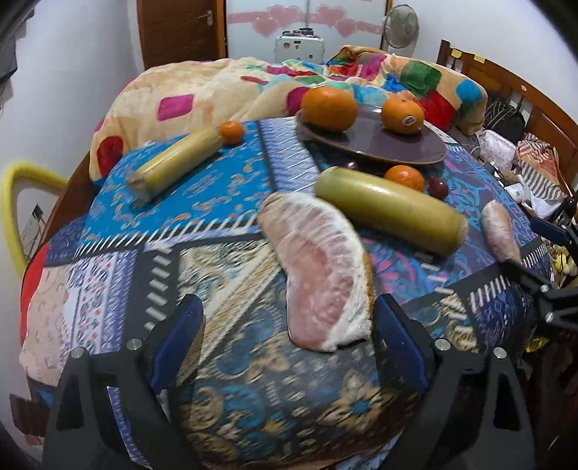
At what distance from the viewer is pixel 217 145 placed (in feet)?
0.744

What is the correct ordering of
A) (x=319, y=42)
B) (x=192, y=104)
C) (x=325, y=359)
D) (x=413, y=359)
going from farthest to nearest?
(x=319, y=42) > (x=192, y=104) > (x=325, y=359) > (x=413, y=359)

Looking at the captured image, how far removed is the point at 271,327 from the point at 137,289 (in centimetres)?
9.3

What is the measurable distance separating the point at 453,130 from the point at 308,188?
745mm

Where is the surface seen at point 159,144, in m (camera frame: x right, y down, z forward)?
(-0.177, -0.123, 0.260)

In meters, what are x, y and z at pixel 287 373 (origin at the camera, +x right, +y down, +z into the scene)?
(-0.001, 0.068, 0.098)

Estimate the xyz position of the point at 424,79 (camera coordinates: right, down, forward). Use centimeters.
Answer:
(44.7, -51.0, 52.7)

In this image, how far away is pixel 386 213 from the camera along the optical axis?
0.465 feet

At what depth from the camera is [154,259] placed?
143mm

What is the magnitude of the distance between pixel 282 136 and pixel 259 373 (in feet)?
0.812

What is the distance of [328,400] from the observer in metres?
0.087

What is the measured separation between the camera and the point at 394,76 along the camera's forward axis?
624mm

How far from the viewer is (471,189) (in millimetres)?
208

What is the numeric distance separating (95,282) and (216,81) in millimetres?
589

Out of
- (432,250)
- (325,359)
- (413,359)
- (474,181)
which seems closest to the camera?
(413,359)

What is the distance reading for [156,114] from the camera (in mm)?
430

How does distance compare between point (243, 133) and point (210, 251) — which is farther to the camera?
point (243, 133)

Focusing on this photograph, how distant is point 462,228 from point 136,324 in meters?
0.218

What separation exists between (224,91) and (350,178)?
1.552ft

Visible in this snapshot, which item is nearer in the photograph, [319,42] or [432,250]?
[432,250]

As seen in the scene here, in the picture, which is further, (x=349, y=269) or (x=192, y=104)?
(x=192, y=104)

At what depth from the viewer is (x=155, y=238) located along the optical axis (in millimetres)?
157

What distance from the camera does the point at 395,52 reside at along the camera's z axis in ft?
4.497
